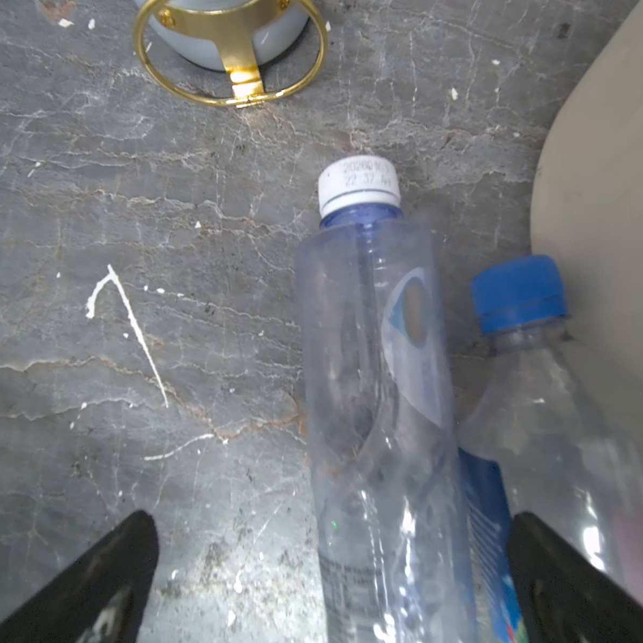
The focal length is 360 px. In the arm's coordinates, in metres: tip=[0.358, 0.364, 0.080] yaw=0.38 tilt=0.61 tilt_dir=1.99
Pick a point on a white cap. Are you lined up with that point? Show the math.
White cap: at (358, 179)
Spot straight below the gripper: (334, 464)
Gap right in the picture ≈ 0.009 m
Gap up in the picture ≈ 0.102 m
Picture right, in the arm's axes = (cos(yaw), sin(yaw)) = (cos(0.38), sin(0.38)) = (0.929, 0.371)
Picture up, in the arm's axes = (-sin(yaw), cos(yaw)) = (-0.371, 0.929)
Move = gap right × picture right + gap up × picture up = 0.009 × (0.929, 0.371) + 0.102 × (-0.371, 0.929) = (-0.029, 0.098) m
Target = tip + move = (0.358, 0.364) + (-0.029, 0.098) = (0.329, 0.462) m
Distance to move = √((-0.029)² + 0.098²) = 0.102 m
Lined up (within 0.02 m)? 0.102 ≥ 0.02, so no
